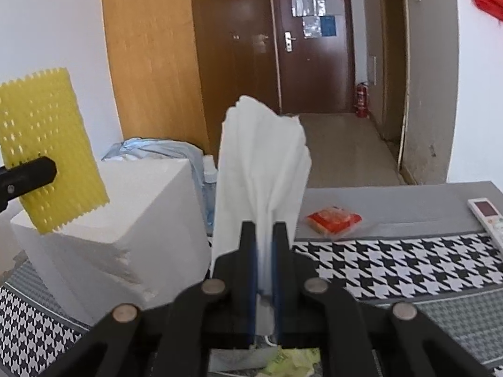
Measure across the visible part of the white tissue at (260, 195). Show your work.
Physical size: about 4.0 cm
Edge pixels: (216, 190), (301, 201)
Size in pixels = sqrt((301 - 216)^2 + (201 - 190)^2) = 86 px
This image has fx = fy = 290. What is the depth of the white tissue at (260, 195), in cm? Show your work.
Distance from the camera = focal length * physical size / size in pixels = 290 * 4.0 / 86 = 13.5 cm
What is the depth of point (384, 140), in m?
2.752
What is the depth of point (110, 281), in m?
0.220
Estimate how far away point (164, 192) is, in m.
0.280
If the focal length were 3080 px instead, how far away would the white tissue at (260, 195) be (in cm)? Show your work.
Distance from the camera = focal length * physical size / size in pixels = 3080 * 4.0 / 86 = 143.3 cm
